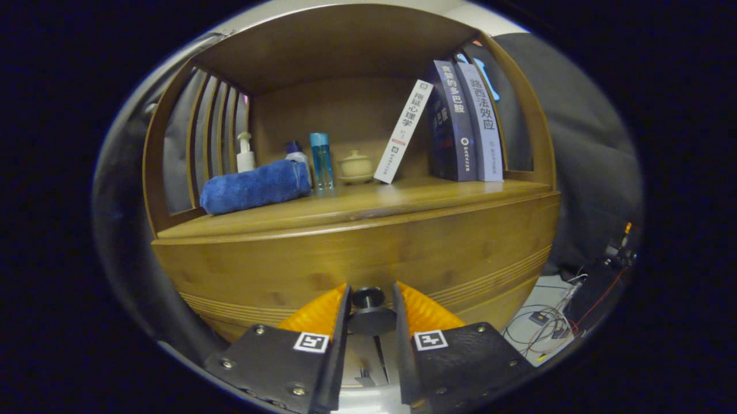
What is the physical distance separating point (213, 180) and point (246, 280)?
0.602 ft

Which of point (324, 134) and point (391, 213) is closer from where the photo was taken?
point (391, 213)

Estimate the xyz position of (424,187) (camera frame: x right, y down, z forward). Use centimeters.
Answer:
(6.9, -4.2, 24.3)

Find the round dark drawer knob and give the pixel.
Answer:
[371,310]

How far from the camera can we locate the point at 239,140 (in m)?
0.330

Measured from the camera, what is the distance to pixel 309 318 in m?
0.089

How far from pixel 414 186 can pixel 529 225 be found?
0.543 feet

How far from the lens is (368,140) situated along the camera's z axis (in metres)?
0.458

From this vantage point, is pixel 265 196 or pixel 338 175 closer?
pixel 265 196

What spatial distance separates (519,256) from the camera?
15.9cm

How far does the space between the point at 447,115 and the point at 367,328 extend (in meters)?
0.338

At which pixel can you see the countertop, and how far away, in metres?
(368, 204), 0.158 metres

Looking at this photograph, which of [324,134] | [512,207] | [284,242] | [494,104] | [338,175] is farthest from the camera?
[338,175]

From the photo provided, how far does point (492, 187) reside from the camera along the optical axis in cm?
18.9

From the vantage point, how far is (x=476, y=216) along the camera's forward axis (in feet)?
0.471

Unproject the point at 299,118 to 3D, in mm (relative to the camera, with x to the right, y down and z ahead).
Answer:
(-197, -299, 418)

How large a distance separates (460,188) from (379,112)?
1.253 ft

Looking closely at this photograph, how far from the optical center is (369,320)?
0.109m

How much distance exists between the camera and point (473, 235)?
0.145m

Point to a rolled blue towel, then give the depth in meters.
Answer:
(255, 187), 0.222 meters
